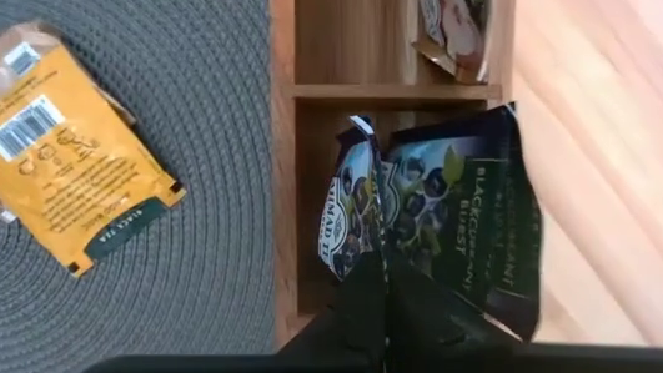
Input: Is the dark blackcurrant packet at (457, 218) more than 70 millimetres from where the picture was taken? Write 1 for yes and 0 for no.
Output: 1
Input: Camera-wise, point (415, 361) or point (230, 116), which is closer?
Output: Point (415, 361)
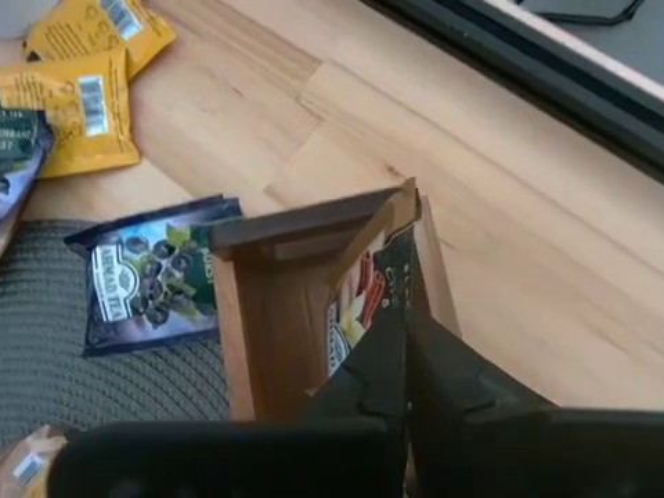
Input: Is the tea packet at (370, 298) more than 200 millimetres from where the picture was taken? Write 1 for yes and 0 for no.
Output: 0
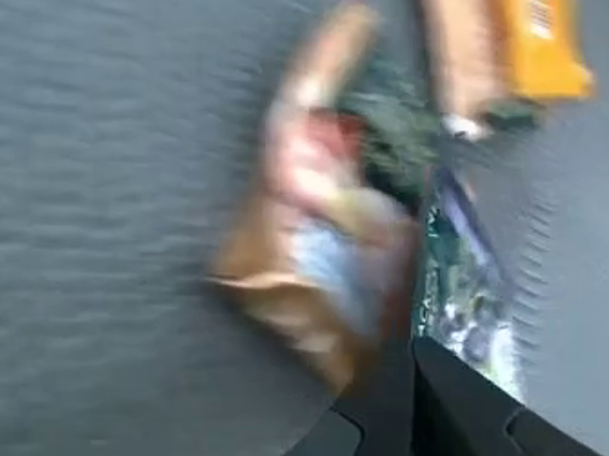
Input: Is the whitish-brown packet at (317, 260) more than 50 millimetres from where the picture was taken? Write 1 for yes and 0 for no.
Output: 1
